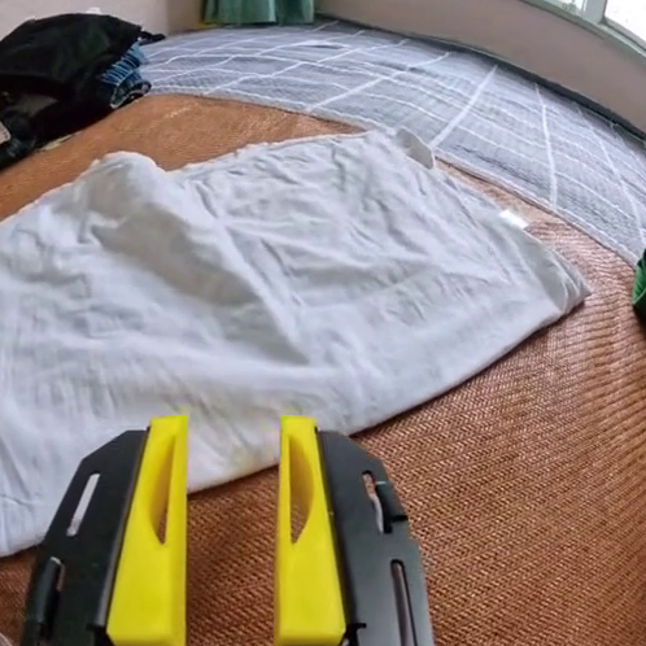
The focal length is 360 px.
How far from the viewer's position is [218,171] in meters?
0.49

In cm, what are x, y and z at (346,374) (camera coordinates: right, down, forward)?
(2.0, 4.2, 30.7)

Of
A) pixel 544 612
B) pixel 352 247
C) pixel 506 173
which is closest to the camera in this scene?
pixel 544 612

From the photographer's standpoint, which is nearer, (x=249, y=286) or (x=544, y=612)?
(x=544, y=612)

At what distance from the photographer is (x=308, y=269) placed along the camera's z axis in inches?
15.08

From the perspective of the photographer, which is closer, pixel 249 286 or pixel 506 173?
pixel 249 286

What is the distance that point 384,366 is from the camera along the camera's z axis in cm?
32.1

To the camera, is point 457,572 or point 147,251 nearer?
point 457,572

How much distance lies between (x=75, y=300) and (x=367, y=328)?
0.28 meters

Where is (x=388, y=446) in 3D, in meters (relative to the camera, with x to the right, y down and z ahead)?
(0.052, 0.091, 0.268)

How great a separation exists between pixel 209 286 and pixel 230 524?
0.703ft

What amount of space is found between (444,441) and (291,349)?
14.7cm

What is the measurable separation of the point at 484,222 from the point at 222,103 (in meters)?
0.55

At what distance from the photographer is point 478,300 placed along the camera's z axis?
0.40m

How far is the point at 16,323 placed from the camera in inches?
10.70

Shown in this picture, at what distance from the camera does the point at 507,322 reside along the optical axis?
0.38 meters

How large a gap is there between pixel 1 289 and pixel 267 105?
60.6 cm

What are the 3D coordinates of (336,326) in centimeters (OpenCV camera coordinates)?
(1.2, 0.3, 34.0)

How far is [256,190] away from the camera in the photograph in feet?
1.54

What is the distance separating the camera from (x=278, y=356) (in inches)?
11.83

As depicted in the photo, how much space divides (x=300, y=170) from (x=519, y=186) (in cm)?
40.7

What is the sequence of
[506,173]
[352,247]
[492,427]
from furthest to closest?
[506,173], [352,247], [492,427]

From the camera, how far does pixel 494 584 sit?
207 millimetres
